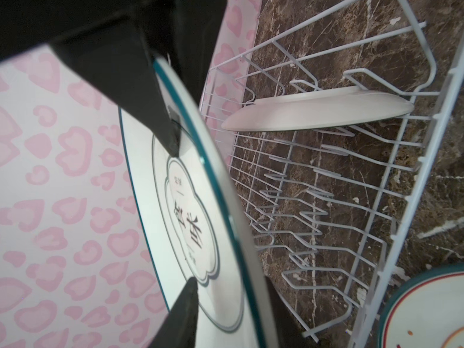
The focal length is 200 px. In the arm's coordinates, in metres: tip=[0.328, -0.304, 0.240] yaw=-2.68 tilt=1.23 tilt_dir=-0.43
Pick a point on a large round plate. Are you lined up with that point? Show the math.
Large round plate: pixel (454, 309)
Going straight down, the gripper lands at: (422, 267)
Gap right in the picture ≈ 0.018 m
Gap up in the picture ≈ -0.028 m
Picture right, in the arm's axes = (cos(yaw), sin(yaw)) = (cos(-2.68), sin(-2.68)) = (-0.895, -0.445)
Picture up, in the arm's axes = (-sin(yaw), cos(yaw)) = (0.445, -0.895)
Move = gap right × picture right + gap up × picture up = 0.018 × (-0.895, -0.445) + (-0.028) × (0.445, -0.895) = (-0.029, 0.017) m
Target = tip + move = (0.328, -0.304) + (-0.029, 0.017) = (0.299, -0.287) m
Distance to move = √((-0.029)² + 0.017²) = 0.034 m
Lined up (within 0.02 m)? 0.034 ≥ 0.02, so no
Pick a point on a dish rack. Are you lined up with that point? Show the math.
Dish rack: pixel (262, 164)
Going straight down, the gripper lands at: (422, 267)
Gap right in the picture ≈ -0.220 m
Gap up in the picture ≈ 0.186 m
Picture right, in the arm's axes = (cos(yaw), sin(yaw)) = (cos(-2.68), sin(-2.68)) = (-0.895, -0.445)
Picture up, in the arm's axes = (-sin(yaw), cos(yaw)) = (0.445, -0.895)
Move = gap right × picture right + gap up × picture up = -0.220 × (-0.895, -0.445) + 0.186 × (0.445, -0.895) = (0.280, -0.069) m
Target = tip + move = (0.328, -0.304) + (0.280, -0.069) = (0.608, -0.373) m
Distance to move = √(0.280² + (-0.069)²) = 0.288 m
Lined up (within 0.02 m)? 0.288 ≥ 0.02, so no
